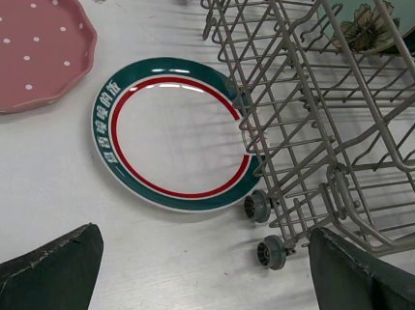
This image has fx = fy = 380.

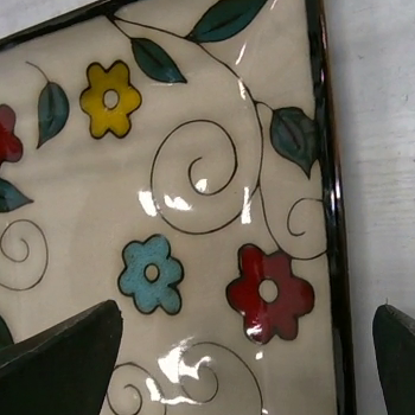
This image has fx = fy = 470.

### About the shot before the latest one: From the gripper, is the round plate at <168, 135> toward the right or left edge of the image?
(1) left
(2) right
(1) left

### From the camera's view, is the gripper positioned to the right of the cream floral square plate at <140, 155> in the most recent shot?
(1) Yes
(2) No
(1) Yes

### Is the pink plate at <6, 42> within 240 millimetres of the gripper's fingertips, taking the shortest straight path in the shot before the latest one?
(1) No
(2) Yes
(1) No

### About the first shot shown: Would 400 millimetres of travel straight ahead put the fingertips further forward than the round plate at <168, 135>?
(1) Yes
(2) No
(1) Yes

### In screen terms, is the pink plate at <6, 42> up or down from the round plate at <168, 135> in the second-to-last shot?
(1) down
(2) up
(2) up

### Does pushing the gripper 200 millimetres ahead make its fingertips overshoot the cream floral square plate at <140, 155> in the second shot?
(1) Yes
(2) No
(1) Yes

